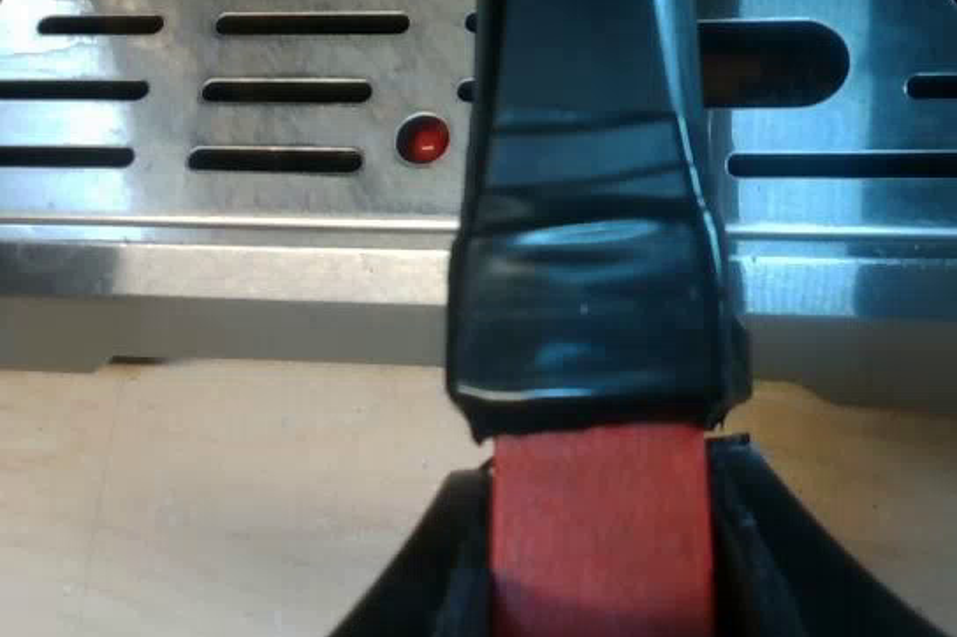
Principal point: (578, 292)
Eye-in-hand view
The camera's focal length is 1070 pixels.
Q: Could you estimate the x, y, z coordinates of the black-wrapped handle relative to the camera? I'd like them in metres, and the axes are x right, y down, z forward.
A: (0.001, -0.013, 0.111)
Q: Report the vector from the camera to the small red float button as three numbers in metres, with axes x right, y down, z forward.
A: (-0.032, -0.031, 0.218)
